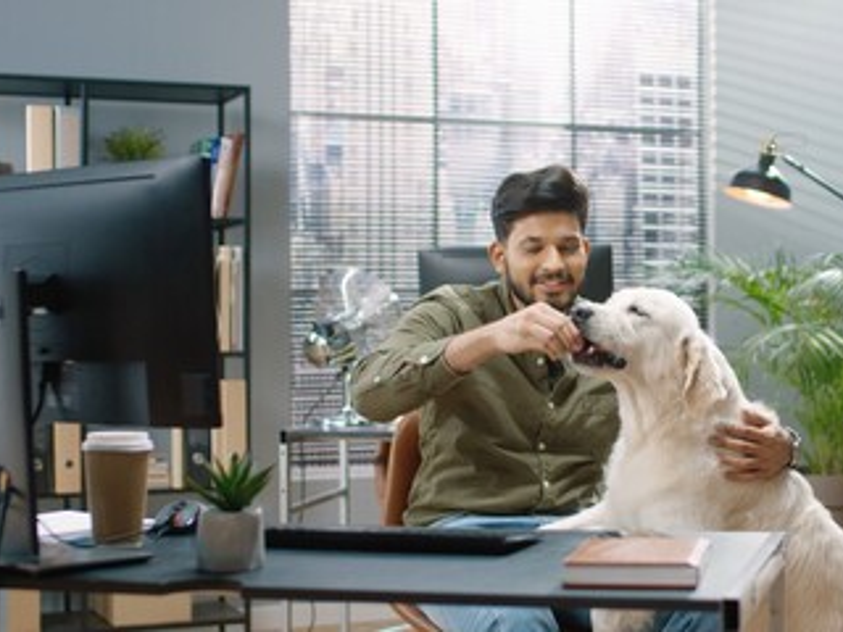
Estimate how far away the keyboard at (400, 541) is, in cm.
175.7
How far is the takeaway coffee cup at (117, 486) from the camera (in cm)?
179.4
